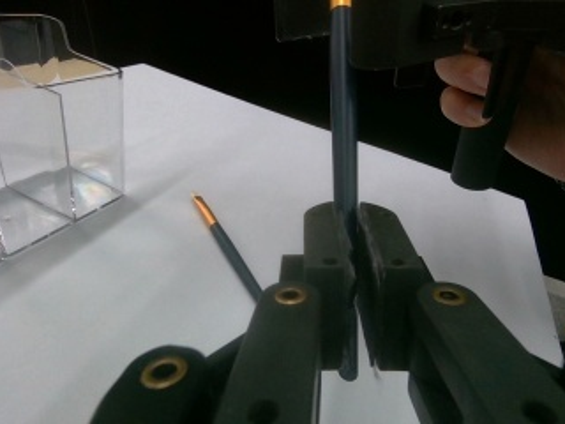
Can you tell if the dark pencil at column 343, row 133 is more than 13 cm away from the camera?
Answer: No
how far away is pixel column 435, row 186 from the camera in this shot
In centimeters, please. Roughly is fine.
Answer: 38
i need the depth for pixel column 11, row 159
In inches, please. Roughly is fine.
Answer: 7
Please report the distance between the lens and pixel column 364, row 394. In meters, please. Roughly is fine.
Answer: 0.18
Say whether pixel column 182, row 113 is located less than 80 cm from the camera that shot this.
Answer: Yes
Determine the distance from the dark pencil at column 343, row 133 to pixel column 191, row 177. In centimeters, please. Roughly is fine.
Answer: 23
